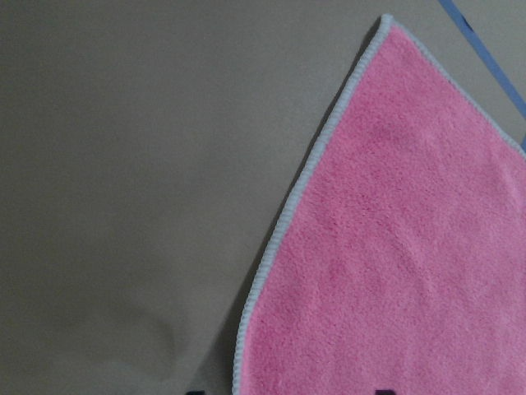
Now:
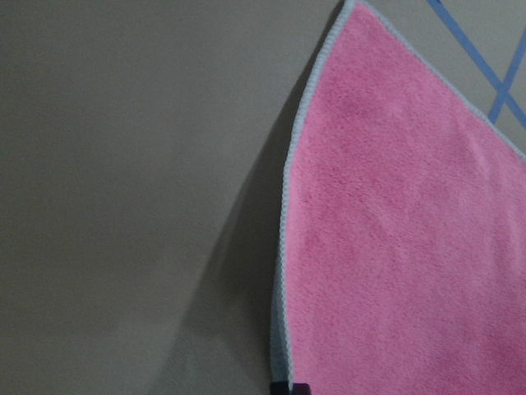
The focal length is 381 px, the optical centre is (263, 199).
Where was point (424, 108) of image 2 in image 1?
[457, 136]
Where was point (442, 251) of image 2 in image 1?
[471, 285]
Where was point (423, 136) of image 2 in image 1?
[455, 165]
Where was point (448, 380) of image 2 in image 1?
out of view
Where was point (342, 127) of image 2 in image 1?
[373, 153]
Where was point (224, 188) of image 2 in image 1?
[251, 212]
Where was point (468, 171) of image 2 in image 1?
[499, 203]
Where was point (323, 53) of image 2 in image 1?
[356, 77]
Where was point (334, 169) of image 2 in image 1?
[363, 196]
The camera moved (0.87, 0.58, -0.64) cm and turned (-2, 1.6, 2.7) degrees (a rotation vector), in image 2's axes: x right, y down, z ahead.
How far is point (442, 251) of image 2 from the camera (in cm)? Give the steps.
Match in image 1: (471, 285)
Lens distortion: small
Without the rotation = (471, 285) rotated by (2, -1.6, -2.7) degrees = (459, 261)
Parallax in x = 459 - 442 = 17 px
Pixels from centre = 459 - 263 = 196 px
Depth = (focal length * move right - pixels from centre * move ahead) / parallax = (381 * 0.87 - 196 * (-0.64)) / 17 = (331.47 - (-125.44)) / 17 = 456.91 / 17 = 26.9 cm
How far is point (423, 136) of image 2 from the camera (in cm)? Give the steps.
Match in image 1: (455, 165)
Lens distortion: small
Without the rotation = (455, 165) rotated by (2, -1.6, -2.7) degrees = (440, 143)
Parallax in x = 440 - 423 = 17 px
Pixels from centre = 440 - 263 = 177 px
Depth = (focal length * move right - pixels from centre * move ahead) / parallax = (381 * 0.87 - 177 * (-0.64)) / 17 = (331.47 - (-113.28)) / 17 = 444.75 / 17 = 26.2 cm
